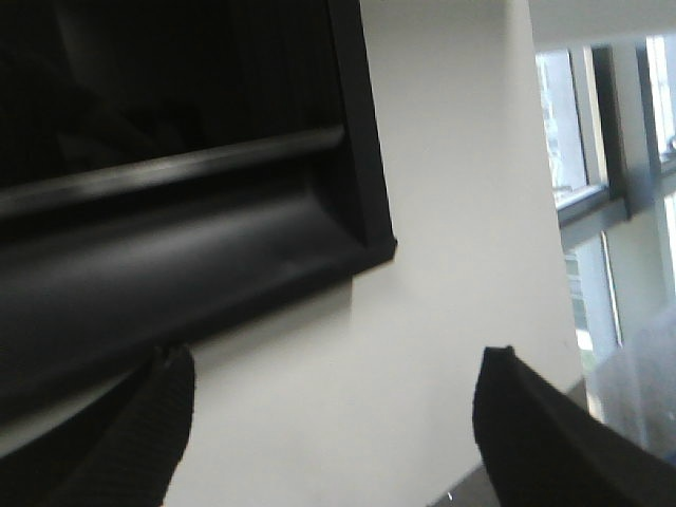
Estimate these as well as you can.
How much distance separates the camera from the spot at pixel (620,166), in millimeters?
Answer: 1485 mm.
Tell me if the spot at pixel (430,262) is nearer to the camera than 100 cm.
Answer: Yep.
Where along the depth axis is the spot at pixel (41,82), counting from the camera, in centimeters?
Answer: 34.7 cm.
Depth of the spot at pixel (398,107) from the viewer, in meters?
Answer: 0.578 m.
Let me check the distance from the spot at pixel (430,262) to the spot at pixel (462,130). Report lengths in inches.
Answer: 6.6 in.
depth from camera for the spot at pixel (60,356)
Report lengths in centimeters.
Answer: 33.5 cm.
